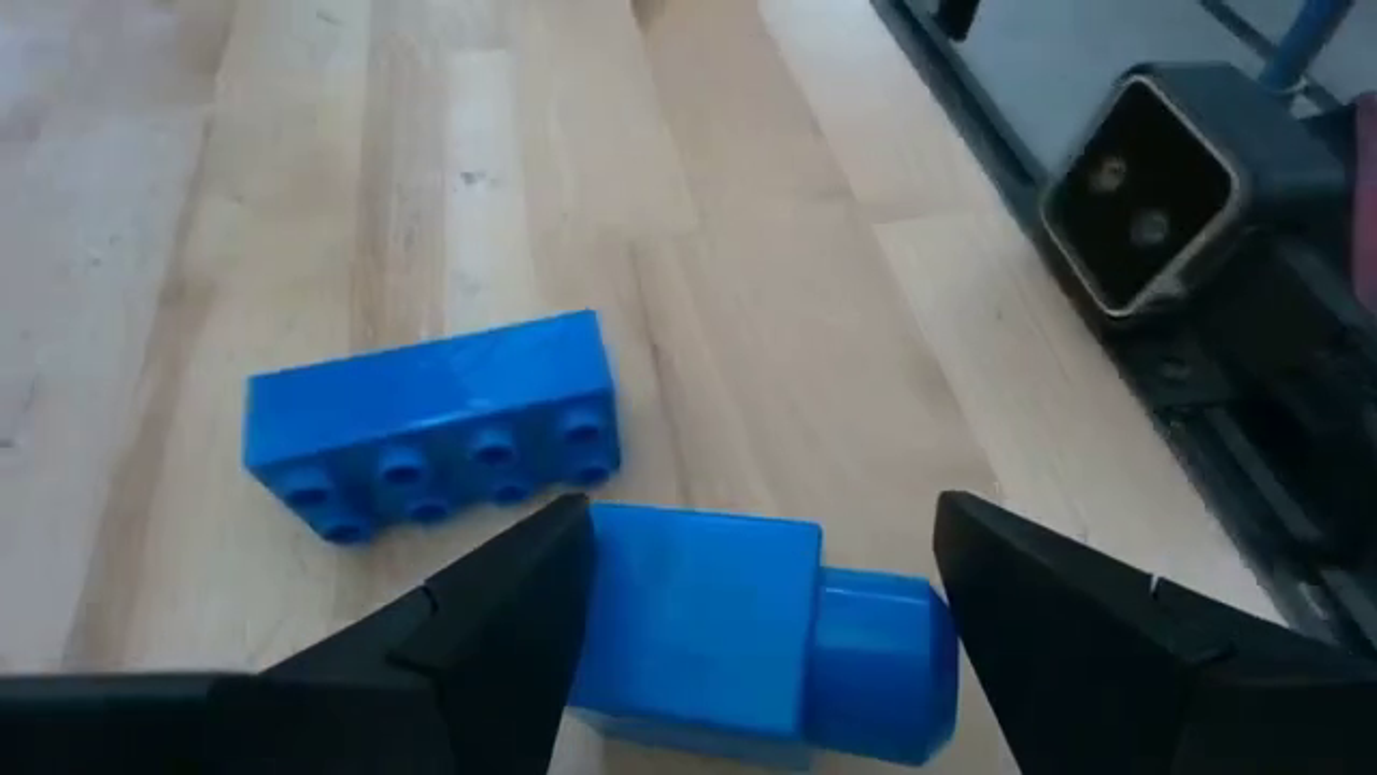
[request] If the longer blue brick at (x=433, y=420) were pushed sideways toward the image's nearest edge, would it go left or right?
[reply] Left
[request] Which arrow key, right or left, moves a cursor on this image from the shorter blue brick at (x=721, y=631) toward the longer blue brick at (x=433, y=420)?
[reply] Left
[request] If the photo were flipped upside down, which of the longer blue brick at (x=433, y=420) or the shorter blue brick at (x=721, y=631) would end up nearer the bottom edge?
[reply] The longer blue brick
